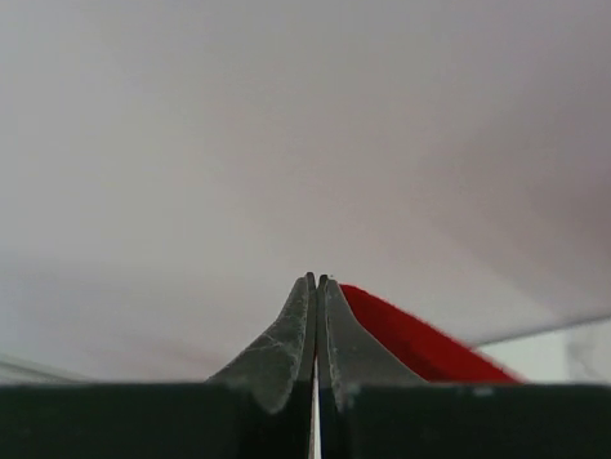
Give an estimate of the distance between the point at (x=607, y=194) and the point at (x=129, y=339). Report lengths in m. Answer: 0.443
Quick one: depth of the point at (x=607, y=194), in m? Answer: 0.165
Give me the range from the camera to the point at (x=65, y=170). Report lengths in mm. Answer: 221
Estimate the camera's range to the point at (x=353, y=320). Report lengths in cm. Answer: 10.9
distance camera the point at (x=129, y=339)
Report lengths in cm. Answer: 49.5
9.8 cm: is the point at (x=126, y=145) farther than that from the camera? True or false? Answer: true
